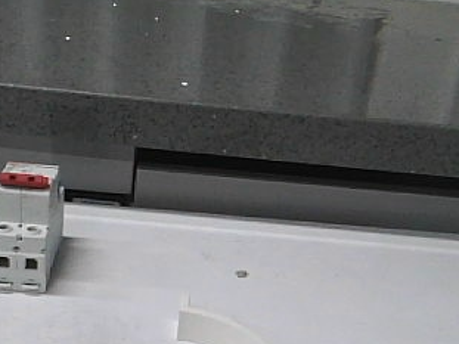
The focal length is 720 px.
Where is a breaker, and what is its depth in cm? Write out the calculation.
Pixel: (25, 232)
Edges: (25, 164), (25, 291)
Span in the image = 291 - 164 = 127 px
Actual span ≈ 8.2 cm
Depth = focal length × actual span / span in the image = 720 × 8.2 / 127 = 46.5 cm
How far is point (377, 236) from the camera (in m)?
0.583
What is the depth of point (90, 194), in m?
0.593
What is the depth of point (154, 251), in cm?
53.4
